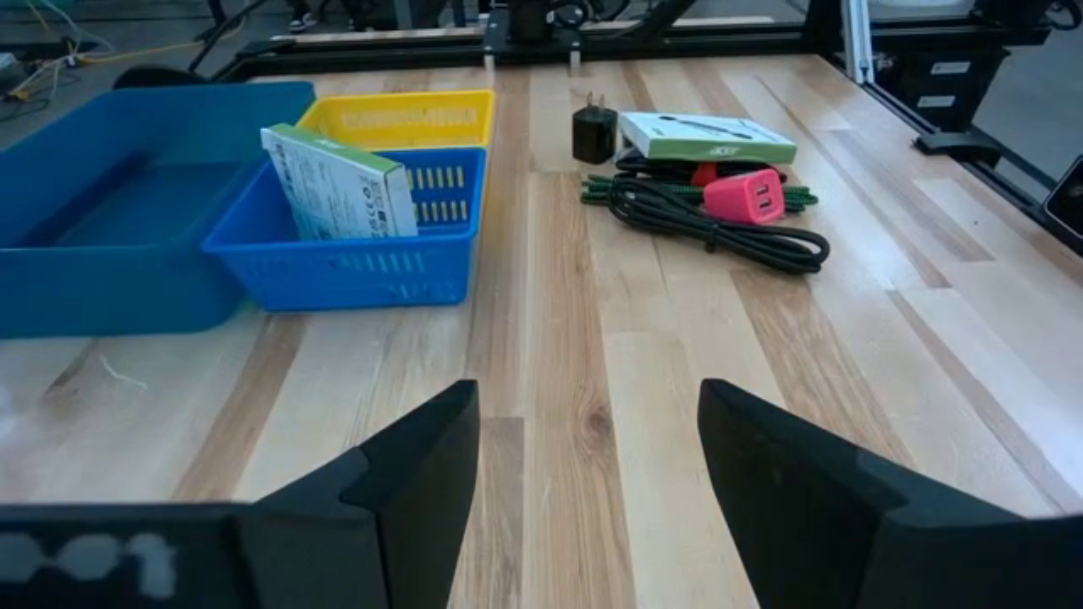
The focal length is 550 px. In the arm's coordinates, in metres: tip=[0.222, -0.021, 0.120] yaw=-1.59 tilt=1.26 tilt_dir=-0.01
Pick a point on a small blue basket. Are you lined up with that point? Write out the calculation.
Small blue basket: at (344, 273)
Where the gripper would land, going straight down: below the image
Error right in the image: about -0.129 m
Error up in the image: about 0.185 m
Image right, in the arm's axes = (cos(yaw), sin(yaw)) = (cos(-1.59), sin(-1.59)) = (-0.019, -1.000)
Image up, in the arm's axes = (-sin(yaw), cos(yaw)) = (1.000, -0.019)
Move = error right * image right + error up * image up = -0.129 * (-0.019, -1.000) + 0.185 * (1.000, -0.019) = (0.187, 0.125) m
New position = tip + move = (0.222, -0.021) + (0.187, 0.125) = (0.409, 0.104) m
Length of the move = sqrt(0.187^2 + 0.125^2) = 0.225 m
Lined up (within 0.02 m)? 0.225 >= 0.02, so no
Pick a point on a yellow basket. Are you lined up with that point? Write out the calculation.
Yellow basket: at (442, 119)
Where the gripper would land, going straight down: below the image
Error right in the image: about -0.104 m
Error up in the image: about 0.401 m
Image right, in the arm's axes = (cos(yaw), sin(yaw)) = (cos(-1.59), sin(-1.59)) = (-0.019, -1.000)
Image up, in the arm's axes = (-sin(yaw), cos(yaw)) = (1.000, -0.019)
Move = error right * image right + error up * image up = -0.104 * (-0.019, -1.000) + 0.401 * (1.000, -0.019) = (0.403, 0.096) m
New position = tip + move = (0.222, -0.021) + (0.403, 0.096) = (0.625, 0.075) m
Length of the move = sqrt(0.403^2 + 0.096^2) = 0.414 m
Lined up (within 0.02 m)? 0.414 >= 0.02, so no
